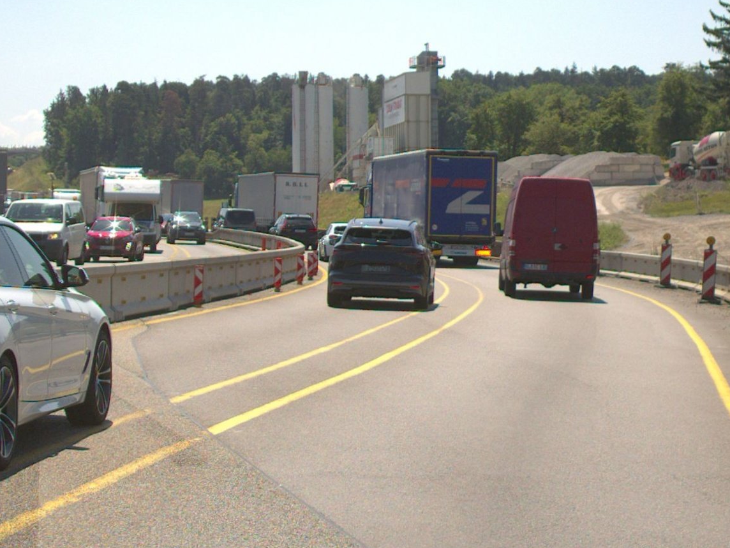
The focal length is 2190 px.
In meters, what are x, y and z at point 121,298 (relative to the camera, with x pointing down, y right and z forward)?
(0.34, -3.35, 30.10)

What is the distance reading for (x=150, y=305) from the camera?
31.8 meters

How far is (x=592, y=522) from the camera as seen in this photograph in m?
11.2

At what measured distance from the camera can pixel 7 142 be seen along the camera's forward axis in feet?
259

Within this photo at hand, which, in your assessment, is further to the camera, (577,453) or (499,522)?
(577,453)

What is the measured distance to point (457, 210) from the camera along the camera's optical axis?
7693 centimetres

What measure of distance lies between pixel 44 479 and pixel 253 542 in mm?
2524

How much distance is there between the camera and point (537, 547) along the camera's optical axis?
402 inches

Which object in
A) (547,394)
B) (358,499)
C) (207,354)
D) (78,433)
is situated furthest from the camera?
(207,354)

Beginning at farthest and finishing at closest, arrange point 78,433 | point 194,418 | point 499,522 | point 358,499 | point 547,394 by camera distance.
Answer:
point 547,394 → point 194,418 → point 78,433 → point 358,499 → point 499,522

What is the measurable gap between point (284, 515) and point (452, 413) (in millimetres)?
6475

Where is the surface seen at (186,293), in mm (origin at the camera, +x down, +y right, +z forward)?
(306, -2798, 34300)

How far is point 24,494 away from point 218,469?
154cm

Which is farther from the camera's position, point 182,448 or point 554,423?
point 554,423

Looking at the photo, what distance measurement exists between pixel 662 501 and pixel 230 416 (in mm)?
4775

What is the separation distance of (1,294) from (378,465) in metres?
2.64

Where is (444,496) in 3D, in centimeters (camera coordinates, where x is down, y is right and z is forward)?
(121, 44, 1202)

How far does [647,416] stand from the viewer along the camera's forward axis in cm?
1814

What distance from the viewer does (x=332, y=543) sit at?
10.1 m

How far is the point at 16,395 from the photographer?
1260 cm

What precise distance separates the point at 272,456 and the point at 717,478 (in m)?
2.80

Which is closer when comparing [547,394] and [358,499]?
[358,499]

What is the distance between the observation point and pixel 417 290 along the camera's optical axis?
3800 cm
